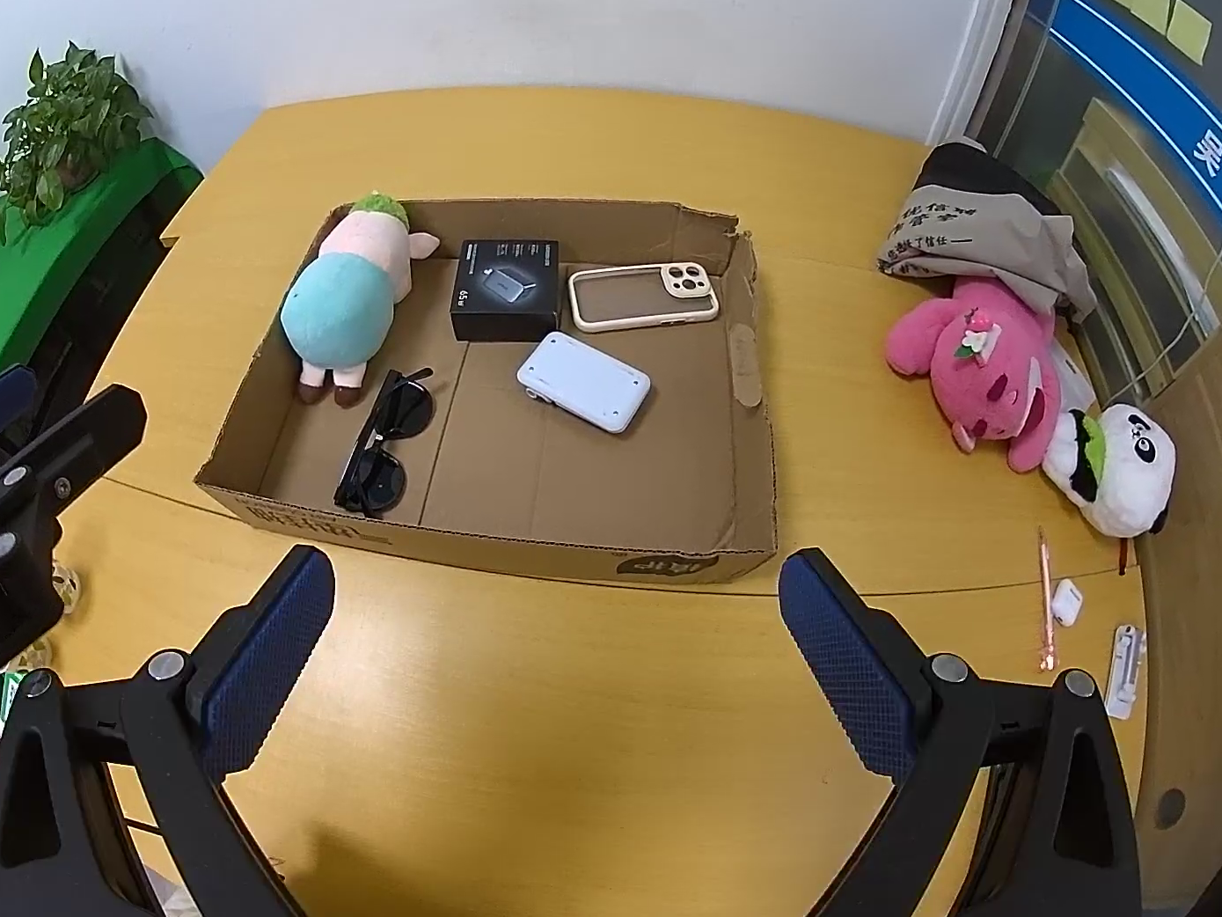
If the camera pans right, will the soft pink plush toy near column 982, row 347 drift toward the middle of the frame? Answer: yes
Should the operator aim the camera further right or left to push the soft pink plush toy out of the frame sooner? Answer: left
